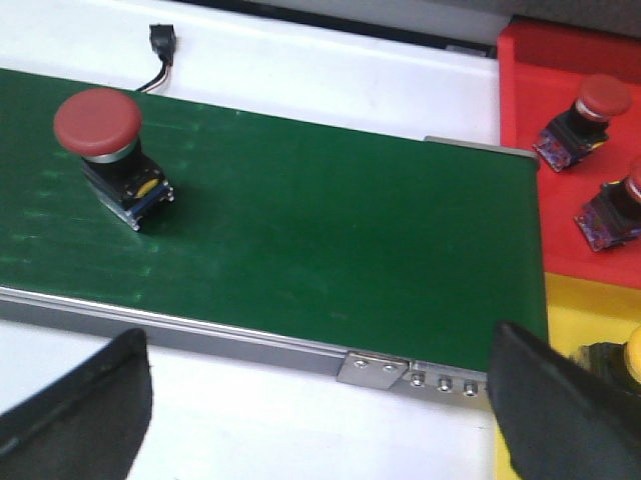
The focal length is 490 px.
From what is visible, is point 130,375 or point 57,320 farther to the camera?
point 57,320

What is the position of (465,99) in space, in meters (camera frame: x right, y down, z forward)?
(0.133, -0.116, 0.446)

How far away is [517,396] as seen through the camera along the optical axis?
0.100 m

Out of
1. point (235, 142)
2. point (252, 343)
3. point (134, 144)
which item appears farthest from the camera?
point (235, 142)

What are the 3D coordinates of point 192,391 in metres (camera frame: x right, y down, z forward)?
(-0.079, 0.104, 0.315)

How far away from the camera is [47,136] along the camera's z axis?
310mm

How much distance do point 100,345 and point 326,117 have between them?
247 mm

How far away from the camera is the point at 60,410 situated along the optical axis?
0.257 ft

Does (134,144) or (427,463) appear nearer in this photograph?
(134,144)

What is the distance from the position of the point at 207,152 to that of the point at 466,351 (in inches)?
7.65

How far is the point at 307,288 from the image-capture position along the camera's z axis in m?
0.277

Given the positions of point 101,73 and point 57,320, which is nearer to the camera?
point 57,320

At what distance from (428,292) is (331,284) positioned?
5.6 cm

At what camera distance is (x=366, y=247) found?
292mm

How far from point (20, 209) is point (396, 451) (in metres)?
0.265

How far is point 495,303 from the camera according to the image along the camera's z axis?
0.924ft

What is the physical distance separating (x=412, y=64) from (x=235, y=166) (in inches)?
9.26

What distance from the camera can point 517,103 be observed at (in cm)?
44.7

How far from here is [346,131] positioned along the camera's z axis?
0.330 meters

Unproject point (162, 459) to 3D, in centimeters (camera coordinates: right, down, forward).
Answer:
(-9.2, 13.8, 29.6)

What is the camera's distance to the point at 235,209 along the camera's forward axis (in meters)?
0.297

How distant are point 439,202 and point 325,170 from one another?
0.075 meters

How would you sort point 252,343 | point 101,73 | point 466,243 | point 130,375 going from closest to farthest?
1. point 130,375
2. point 252,343
3. point 466,243
4. point 101,73
